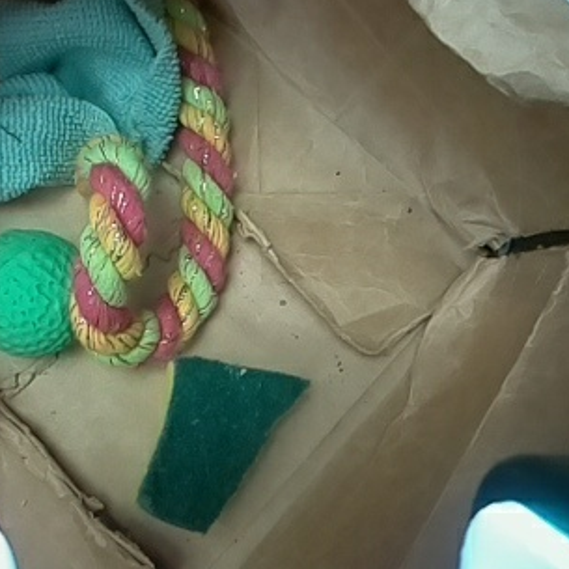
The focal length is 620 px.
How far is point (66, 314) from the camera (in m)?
0.195
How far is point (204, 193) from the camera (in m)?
0.217
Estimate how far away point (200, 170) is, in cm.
21.8
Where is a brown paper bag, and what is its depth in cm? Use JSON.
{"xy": [431, 112], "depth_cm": 21.7}
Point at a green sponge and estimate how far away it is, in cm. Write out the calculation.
Position in the image: (224, 405)
Edges: (200, 530), (241, 368)
Span in pixels = sqrt((241 - 200)^2 + (530 - 368)^2) = 167 px
Physical span ≈ 5.4 cm
Depth = focal length * physical span / span in pixels = 620 * 5.4 / 167 = 20.0 cm
